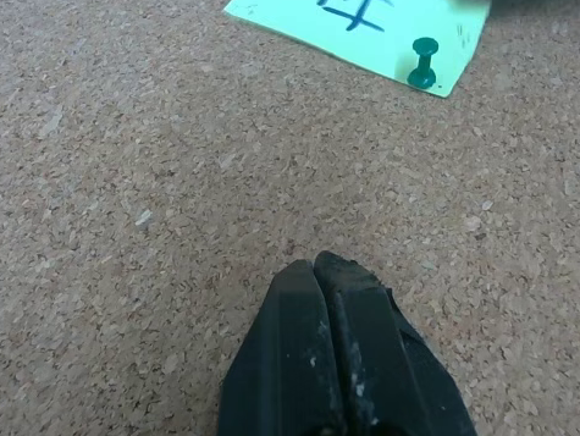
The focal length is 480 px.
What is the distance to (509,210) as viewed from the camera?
0.384 feet

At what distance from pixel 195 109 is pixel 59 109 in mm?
38

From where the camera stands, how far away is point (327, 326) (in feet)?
0.24

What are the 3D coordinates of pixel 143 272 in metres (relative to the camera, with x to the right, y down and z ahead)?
(-0.032, 0.012, 0.105)

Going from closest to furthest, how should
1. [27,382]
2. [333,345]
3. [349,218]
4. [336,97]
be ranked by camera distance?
[333,345], [27,382], [349,218], [336,97]

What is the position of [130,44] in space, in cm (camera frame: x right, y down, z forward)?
(-4.9, -5.3, 14.6)

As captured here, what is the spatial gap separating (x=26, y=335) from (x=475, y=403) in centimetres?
9.1

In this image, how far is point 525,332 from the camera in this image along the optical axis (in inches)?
3.94

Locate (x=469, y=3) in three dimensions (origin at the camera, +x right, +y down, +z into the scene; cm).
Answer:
(6.0, -7.3, 16.5)

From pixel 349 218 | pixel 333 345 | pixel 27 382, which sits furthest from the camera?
pixel 349 218

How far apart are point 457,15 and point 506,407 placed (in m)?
0.12

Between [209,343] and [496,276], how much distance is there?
6.4 cm

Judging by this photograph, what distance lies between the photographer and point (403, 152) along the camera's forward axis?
0.13 meters

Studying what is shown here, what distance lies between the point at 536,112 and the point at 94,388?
132 millimetres

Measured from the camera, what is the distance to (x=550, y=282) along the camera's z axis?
0.349 ft

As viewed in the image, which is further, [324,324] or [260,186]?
[260,186]

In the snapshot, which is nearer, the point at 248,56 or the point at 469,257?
the point at 469,257

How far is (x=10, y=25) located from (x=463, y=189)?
0.15 meters

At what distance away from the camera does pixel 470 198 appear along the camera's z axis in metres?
0.12

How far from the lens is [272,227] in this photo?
0.11 meters

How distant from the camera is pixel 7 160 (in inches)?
4.75

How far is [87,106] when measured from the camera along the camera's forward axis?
5.17 inches

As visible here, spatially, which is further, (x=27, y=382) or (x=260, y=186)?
(x=260, y=186)
